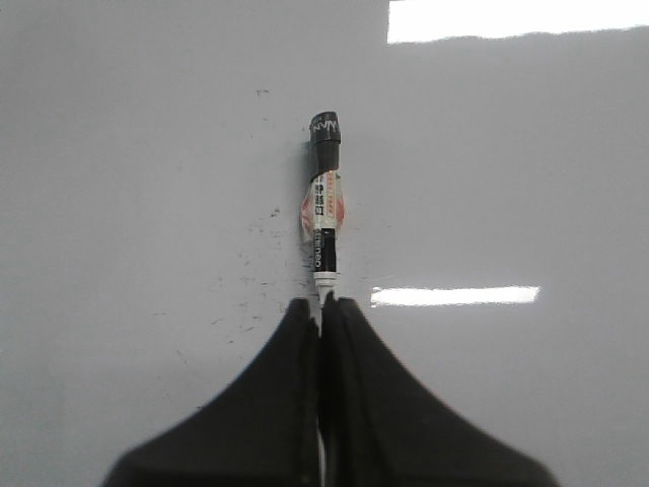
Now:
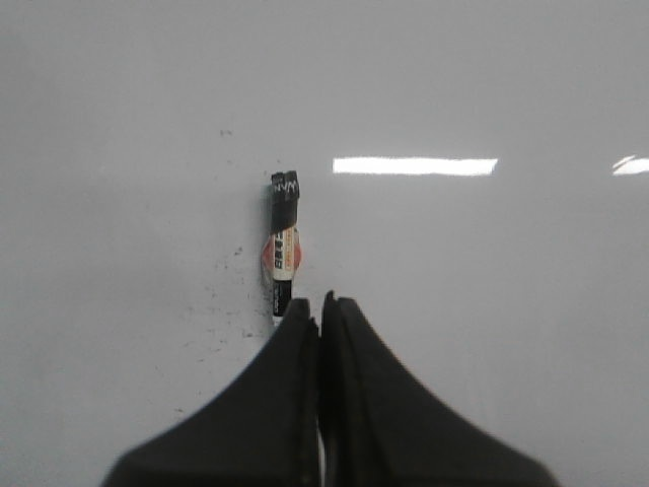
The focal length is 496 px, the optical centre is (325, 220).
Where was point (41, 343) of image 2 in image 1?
[49, 323]
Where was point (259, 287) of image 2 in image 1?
[298, 252]
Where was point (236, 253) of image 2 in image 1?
[272, 214]
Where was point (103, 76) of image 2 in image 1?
[143, 47]
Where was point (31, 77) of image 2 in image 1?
[75, 51]
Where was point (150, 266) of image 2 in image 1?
[178, 231]
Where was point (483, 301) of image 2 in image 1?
[566, 263]
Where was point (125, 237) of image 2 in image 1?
[152, 201]
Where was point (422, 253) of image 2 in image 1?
[484, 208]
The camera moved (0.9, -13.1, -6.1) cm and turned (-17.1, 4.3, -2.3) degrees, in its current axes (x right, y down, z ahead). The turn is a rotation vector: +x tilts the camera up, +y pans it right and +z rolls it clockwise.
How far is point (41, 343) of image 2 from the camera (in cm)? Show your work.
Same point in image 1: (49, 323)
Lens distortion: small
With the camera's turn undone = (49, 323) rotated by (17.1, -4.3, 2.3) degrees = (1, 162)
Parallax in y = 162 - 343 = -181 px
Pixels from centre = 162 - 220 = -58 px
Depth = (focal length * move down - pixels from centre * move ahead) / parallax = (496 * (-13.1) - (-58) * (-6.1)) / (-181) = (-6497.6 - 353.8) / (-181) = -6851.4 / (-181) = 37.9 cm
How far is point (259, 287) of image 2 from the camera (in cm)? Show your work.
Same point in image 1: (298, 252)
Lens distortion: small
With the camera's turn undone = (298, 252) rotated by (17.1, -4.3, 2.3) degrees = (261, 99)
Parallax in y = 99 - 287 = -188 px
Pixels from centre = 99 - 220 = -121 px
Depth = (focal length * move down - pixels from centre * move ahead) / parallax = (496 * (-13.1) - (-121) * (-6.1)) / (-188) = (-6497.6 - 738.1) / (-188) = -7235.7 / (-188) = 38.5 cm
